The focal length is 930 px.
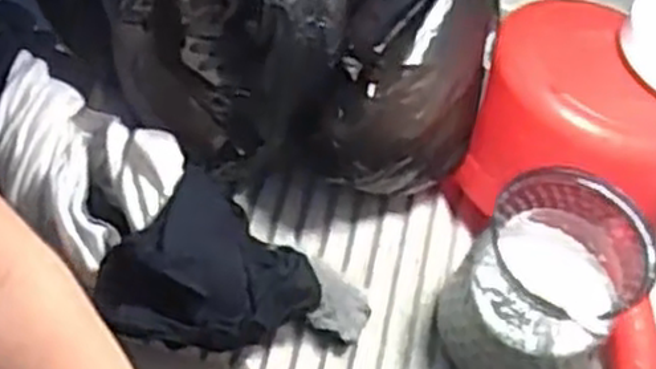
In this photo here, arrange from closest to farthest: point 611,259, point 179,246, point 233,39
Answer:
1. point 179,246
2. point 611,259
3. point 233,39

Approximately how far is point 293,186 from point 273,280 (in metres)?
0.113

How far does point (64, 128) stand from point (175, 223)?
0.354ft

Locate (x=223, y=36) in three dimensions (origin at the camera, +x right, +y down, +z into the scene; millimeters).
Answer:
(-74, -104, 662)

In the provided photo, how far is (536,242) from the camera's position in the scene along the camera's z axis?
619mm

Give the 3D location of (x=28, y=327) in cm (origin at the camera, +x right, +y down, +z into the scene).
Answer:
(-12.2, 5.8, 38.2)

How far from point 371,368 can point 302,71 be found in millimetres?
200

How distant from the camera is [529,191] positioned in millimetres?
579

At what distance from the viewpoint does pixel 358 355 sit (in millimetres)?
616

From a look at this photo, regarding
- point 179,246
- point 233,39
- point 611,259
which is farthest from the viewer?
point 233,39

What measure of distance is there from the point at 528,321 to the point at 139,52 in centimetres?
32.2

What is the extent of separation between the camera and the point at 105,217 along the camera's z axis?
570mm

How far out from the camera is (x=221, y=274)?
55.0 centimetres

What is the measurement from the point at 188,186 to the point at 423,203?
198 mm

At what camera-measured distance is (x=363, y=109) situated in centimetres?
58.7

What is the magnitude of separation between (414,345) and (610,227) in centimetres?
15.2

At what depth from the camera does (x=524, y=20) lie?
0.672 metres

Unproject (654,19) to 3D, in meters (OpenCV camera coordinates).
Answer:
(0.235, -0.119, 0.672)

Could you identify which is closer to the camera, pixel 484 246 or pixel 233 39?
pixel 484 246

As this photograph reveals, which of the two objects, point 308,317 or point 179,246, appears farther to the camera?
point 308,317

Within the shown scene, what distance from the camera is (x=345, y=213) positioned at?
2.186 ft

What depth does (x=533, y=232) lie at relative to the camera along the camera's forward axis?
620 millimetres
